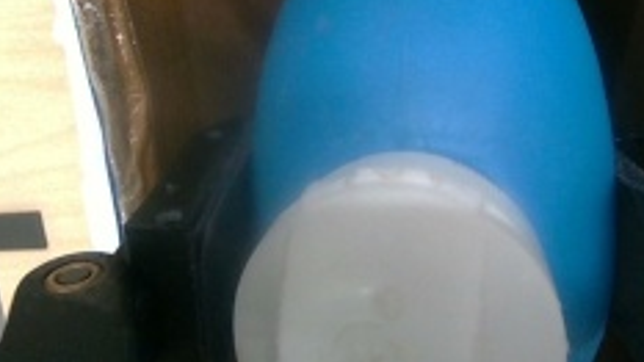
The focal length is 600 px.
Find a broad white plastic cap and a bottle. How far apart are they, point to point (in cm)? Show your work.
Broad white plastic cap: pixel (402, 341), depth ≈ 6.0 cm
Bottle: pixel (424, 294), depth ≈ 6.0 cm
Gap in the image plane ≈ 0.5 cm
Depth gap = 6.0 - 6.0 = 0.0 cm
Straight-line distance = √(gap in the image plane² + depth gap²) = √(0.5² + 0.0²) = 0.5 cm
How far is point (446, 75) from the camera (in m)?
0.075
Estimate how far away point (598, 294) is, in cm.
8.0
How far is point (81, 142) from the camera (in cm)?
30.3
